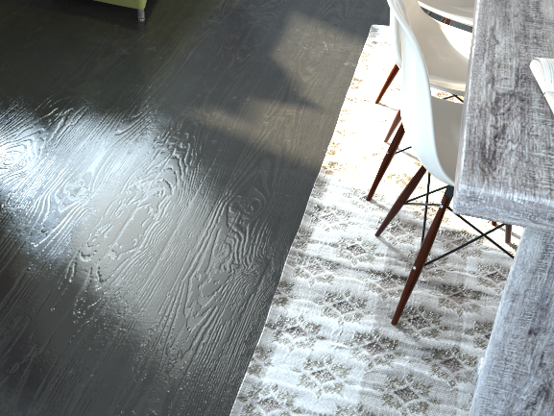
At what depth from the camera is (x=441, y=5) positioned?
3027mm

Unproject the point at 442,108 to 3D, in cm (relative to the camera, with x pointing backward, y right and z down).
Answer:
(-232, 44, -27)

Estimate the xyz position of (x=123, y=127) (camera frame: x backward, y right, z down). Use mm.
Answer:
(-2993, -544, -285)

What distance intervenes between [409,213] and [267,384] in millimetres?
870

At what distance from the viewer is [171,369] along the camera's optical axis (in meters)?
2.05

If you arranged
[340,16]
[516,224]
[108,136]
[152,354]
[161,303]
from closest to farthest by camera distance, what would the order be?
1. [516,224]
2. [152,354]
3. [161,303]
4. [108,136]
5. [340,16]

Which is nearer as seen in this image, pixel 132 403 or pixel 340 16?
pixel 132 403

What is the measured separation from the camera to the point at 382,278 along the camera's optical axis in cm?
239

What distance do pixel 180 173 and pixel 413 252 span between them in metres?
0.80

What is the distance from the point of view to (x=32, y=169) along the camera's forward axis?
273cm

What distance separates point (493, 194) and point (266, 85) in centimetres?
207

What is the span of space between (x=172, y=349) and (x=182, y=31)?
77.4 inches

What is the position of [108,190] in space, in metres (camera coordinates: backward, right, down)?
(-2.66, -0.53, -0.05)

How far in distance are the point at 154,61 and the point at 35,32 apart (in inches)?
23.0

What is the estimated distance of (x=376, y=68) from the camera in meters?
3.50

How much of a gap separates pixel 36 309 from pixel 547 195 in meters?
1.37

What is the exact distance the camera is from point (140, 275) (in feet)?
7.64

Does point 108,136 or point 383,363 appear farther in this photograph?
point 108,136

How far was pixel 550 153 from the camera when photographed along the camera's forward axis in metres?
1.46

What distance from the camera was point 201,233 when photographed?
2.51 metres

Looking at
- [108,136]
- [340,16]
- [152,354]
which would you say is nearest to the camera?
[152,354]

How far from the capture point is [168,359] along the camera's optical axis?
6.80ft

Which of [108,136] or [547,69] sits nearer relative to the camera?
[547,69]
